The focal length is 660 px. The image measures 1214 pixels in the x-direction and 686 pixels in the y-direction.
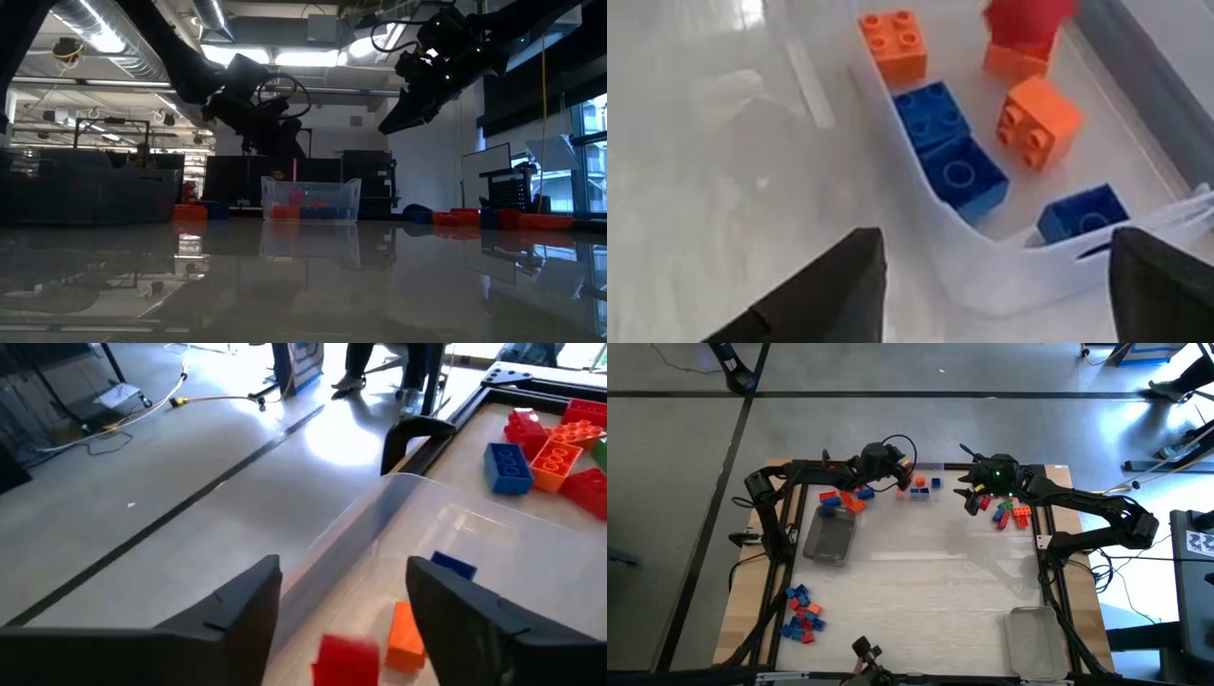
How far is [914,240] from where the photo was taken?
0.296 metres

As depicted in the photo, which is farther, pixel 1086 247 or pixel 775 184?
pixel 775 184

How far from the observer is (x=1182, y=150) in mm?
319

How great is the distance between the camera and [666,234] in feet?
0.957

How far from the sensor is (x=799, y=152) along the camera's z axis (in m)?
0.319

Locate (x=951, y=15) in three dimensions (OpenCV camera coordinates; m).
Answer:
(0.023, -0.090, 0.377)

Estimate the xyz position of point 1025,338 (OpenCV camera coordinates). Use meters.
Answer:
(0.048, 0.069, 0.273)

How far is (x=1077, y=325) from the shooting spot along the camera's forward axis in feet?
0.909

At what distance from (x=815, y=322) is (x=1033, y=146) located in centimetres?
24.0

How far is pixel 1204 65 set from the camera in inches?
11.19

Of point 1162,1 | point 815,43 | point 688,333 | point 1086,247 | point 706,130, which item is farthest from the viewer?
point 815,43

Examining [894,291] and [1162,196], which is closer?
[894,291]

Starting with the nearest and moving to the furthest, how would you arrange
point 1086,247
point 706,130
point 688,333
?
point 1086,247 → point 688,333 → point 706,130

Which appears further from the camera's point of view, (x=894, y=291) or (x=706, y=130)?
(x=706, y=130)

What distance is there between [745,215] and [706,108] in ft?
0.220

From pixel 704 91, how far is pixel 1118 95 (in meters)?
0.216

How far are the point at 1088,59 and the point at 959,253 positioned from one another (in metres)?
0.170

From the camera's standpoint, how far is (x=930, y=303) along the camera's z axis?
0.280 metres

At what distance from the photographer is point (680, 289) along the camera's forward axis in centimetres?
27.8

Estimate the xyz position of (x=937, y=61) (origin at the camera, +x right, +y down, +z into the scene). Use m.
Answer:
(0.014, -0.060, 0.356)

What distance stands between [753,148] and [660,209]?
0.166 ft

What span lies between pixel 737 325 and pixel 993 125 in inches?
10.59

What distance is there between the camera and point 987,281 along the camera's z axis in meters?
0.244
